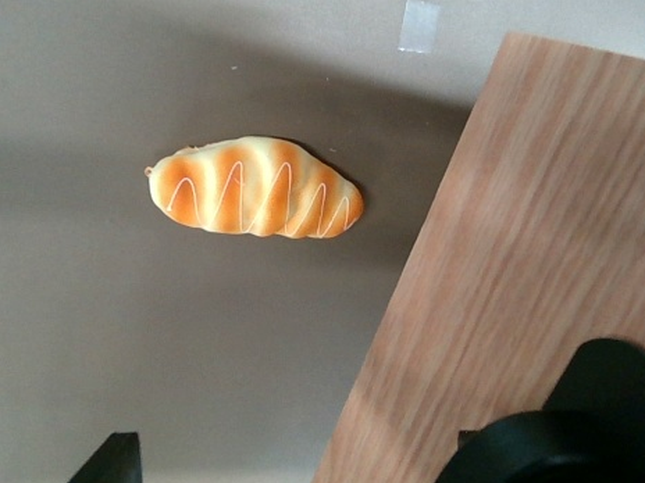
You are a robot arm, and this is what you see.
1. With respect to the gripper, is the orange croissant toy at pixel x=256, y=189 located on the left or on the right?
Left.
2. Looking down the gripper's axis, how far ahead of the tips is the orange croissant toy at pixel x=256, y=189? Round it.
0.17 m.
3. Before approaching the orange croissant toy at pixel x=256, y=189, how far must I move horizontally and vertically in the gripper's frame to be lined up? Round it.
Left: 0.03 m and up: 0.06 m.
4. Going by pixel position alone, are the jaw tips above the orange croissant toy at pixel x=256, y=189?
No.
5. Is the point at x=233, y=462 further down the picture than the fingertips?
Yes.
